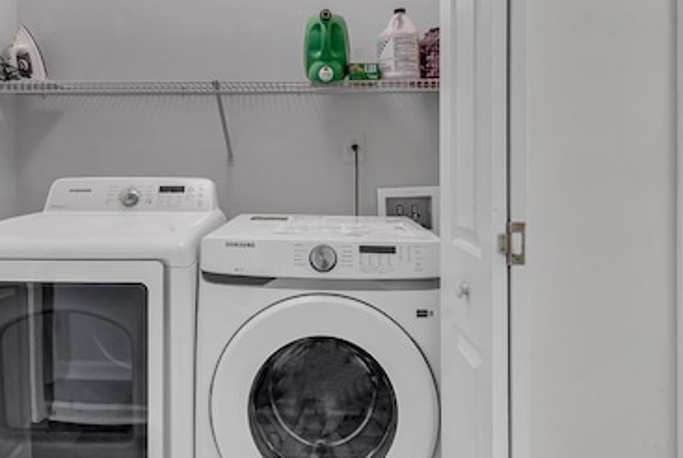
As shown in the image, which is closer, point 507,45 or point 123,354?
point 507,45

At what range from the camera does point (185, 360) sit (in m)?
1.70

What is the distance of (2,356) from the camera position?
1.69 meters

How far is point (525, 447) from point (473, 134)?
1.90ft

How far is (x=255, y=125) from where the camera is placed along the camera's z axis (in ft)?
8.42

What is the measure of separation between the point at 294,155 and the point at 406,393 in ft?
3.91

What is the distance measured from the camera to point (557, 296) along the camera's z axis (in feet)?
5.09

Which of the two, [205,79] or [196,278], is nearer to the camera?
[196,278]

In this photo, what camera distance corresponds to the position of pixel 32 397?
5.64 ft

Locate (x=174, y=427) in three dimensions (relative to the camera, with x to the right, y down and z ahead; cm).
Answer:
(-44, 51, 171)

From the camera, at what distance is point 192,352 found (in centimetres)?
171

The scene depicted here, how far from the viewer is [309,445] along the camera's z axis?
1787 millimetres

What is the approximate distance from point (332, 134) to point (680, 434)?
1.53 m

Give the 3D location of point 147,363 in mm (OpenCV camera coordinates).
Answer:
(-505, 347, 1682)

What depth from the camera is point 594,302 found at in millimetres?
1555

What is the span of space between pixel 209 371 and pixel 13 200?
1354 mm

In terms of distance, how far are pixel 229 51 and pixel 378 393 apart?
1.48 meters

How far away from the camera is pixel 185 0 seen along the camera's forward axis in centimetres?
251

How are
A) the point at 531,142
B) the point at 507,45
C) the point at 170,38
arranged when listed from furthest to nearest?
the point at 170,38 > the point at 531,142 > the point at 507,45

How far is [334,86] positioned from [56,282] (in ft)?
3.83

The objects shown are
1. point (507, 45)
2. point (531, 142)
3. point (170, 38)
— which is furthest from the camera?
point (170, 38)

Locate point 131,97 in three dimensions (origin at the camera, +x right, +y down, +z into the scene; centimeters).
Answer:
(-85, -53, 252)

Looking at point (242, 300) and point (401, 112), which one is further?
point (401, 112)
